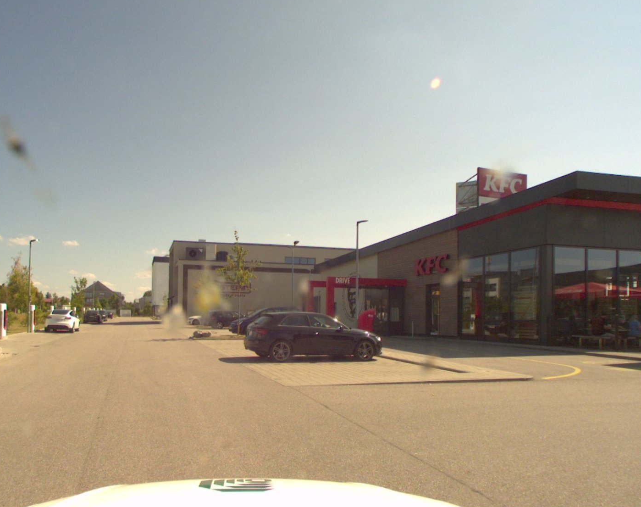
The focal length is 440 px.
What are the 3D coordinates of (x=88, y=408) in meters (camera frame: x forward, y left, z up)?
(6.10, 3.58, -2.33)

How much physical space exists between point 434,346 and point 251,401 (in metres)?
14.1

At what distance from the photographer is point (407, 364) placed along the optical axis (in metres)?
13.1

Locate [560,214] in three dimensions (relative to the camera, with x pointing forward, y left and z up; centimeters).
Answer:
(2073, -935, 137)

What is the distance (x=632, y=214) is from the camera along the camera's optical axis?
2217 cm

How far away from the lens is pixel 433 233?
2650 centimetres

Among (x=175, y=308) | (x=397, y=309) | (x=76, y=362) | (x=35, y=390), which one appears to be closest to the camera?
(x=35, y=390)

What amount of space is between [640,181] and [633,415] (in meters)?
15.6

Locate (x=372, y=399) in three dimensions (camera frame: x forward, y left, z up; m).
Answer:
(7.37, -0.81, -2.38)

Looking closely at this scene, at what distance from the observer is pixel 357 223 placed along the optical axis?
77.6 ft

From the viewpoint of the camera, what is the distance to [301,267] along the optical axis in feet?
172

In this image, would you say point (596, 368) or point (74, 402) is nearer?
point (74, 402)

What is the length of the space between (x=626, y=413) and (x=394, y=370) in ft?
15.5

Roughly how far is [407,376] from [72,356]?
1089 cm

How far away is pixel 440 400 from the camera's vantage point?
25.2ft

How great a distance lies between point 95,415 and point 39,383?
374 cm

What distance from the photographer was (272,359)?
12213 mm

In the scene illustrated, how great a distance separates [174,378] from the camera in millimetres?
9072

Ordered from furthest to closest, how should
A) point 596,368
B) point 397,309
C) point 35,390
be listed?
point 397,309, point 596,368, point 35,390

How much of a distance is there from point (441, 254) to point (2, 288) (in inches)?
2829

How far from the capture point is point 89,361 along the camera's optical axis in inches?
475

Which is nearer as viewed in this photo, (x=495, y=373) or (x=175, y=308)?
(x=495, y=373)

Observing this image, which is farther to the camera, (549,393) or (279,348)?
(279,348)
